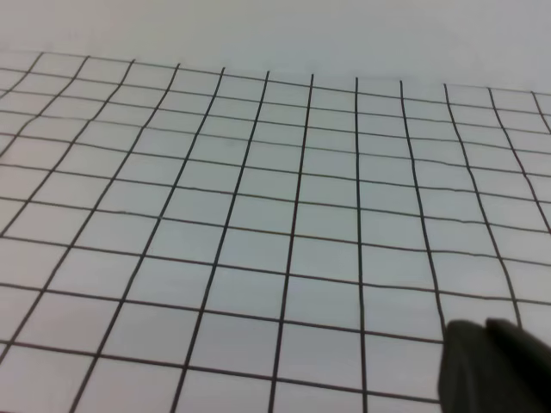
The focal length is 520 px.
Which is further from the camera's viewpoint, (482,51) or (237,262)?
(482,51)

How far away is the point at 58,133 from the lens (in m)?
0.45

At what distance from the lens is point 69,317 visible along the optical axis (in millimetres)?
299

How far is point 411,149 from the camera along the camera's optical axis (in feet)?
1.53

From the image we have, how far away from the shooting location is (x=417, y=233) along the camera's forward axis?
14.99 inches

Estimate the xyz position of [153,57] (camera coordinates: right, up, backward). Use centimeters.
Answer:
(-11.9, 17.3, -55.4)

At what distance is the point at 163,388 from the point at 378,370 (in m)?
0.12

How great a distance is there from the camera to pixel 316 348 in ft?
0.98

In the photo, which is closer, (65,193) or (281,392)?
(281,392)

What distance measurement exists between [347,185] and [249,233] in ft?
0.33

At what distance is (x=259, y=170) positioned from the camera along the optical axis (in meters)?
0.43

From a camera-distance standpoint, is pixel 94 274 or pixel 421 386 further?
pixel 94 274

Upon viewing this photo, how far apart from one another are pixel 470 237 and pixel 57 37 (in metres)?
0.45

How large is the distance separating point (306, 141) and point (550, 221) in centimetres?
20.4

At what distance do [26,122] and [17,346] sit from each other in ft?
0.80

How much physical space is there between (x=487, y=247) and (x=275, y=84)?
0.27 m

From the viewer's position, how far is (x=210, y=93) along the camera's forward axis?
518 millimetres

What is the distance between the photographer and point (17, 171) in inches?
15.79

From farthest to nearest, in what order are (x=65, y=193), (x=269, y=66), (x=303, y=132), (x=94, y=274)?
1. (x=269, y=66)
2. (x=303, y=132)
3. (x=65, y=193)
4. (x=94, y=274)

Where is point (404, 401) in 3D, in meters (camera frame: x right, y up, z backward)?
(0.072, -0.094, -0.277)

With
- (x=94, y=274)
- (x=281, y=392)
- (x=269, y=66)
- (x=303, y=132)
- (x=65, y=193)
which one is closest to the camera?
(x=281, y=392)

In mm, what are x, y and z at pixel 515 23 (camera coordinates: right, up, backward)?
(242, 193, -513)

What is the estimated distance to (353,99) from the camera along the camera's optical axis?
52.8cm
